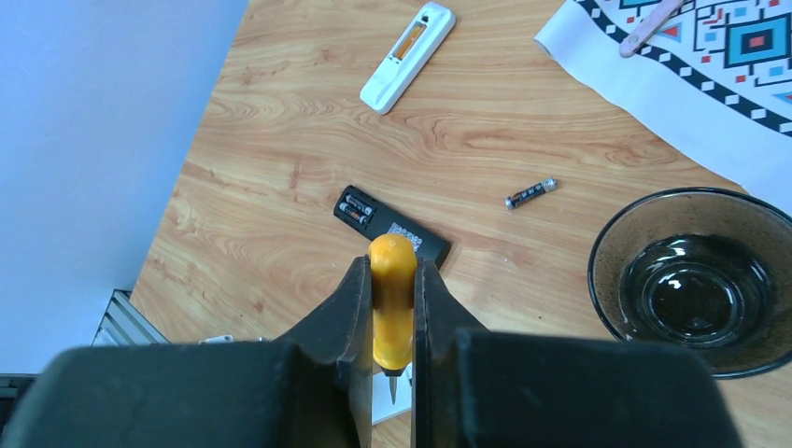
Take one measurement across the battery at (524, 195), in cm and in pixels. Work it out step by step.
Physical size ≈ 4.3 cm
Edges: (506, 204), (556, 181)
Apparent size = √((556 − 506)² + (204 − 181)²) = 55 px
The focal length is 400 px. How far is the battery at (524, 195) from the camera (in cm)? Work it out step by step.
Depth = focal length × physical size ÷ apparent size = 400 × 4.3 ÷ 55 = 31.3 cm
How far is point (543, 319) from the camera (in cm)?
30.3
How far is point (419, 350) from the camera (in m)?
0.073
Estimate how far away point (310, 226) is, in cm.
48.1
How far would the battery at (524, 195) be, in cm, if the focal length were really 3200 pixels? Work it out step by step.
Depth = focal length × physical size ÷ apparent size = 3200 × 4.3 ÷ 55 = 250.2 cm
